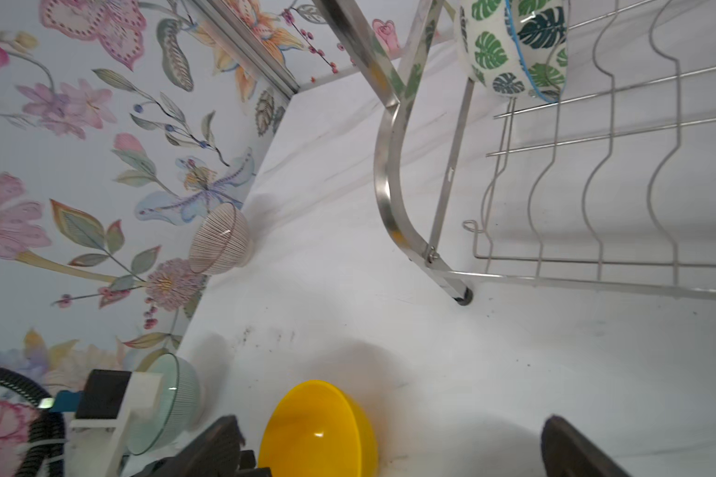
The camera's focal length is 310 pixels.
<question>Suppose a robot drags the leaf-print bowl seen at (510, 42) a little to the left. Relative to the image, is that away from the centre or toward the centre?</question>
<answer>Toward the centre</answer>
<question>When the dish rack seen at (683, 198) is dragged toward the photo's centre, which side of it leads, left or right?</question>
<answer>Left</answer>
